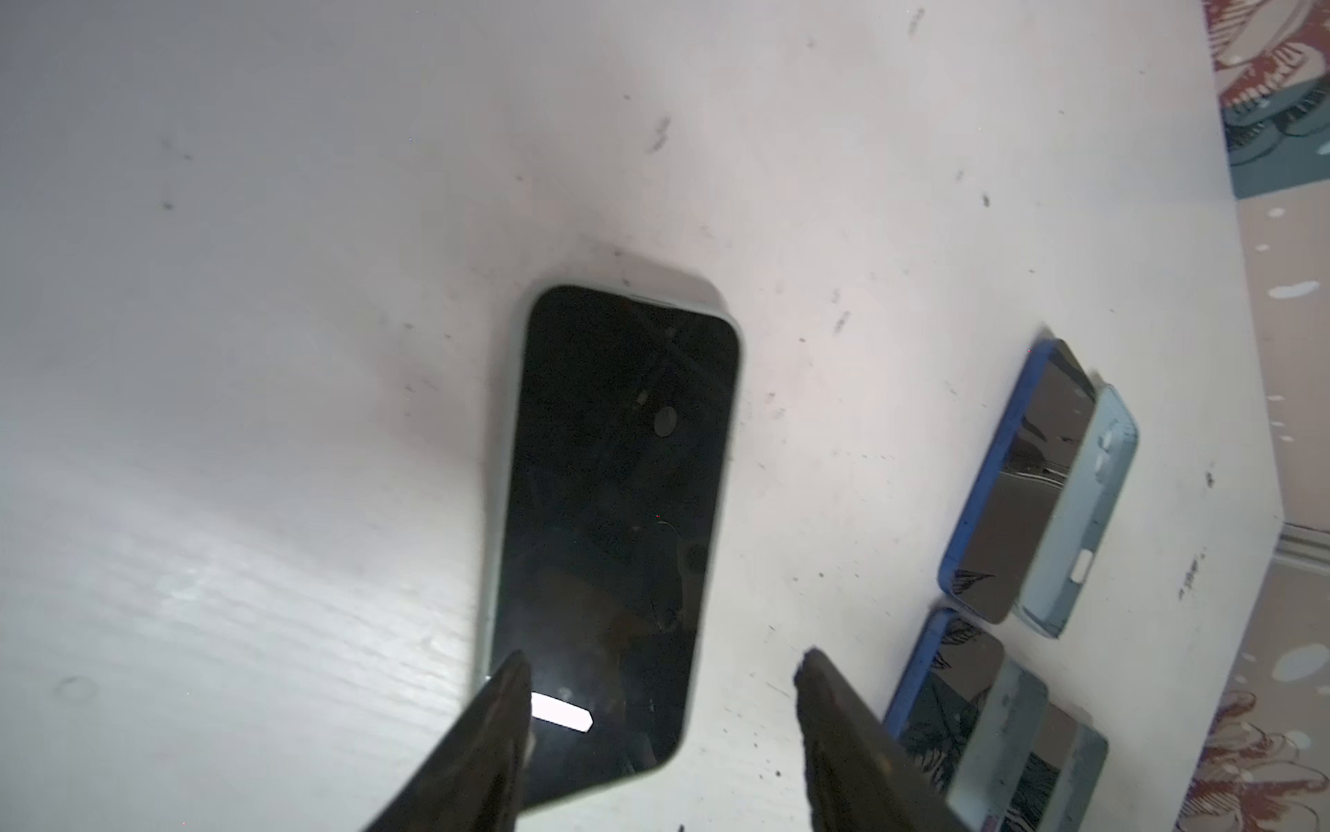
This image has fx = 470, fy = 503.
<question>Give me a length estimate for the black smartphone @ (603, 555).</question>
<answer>15 centimeters.</answer>
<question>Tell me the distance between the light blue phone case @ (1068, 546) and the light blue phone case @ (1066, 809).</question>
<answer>20 centimeters.</answer>
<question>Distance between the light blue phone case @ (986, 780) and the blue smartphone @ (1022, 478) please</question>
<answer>18 centimeters.</answer>
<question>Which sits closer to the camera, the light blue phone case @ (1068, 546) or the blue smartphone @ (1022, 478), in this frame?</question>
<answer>The blue smartphone.</answer>
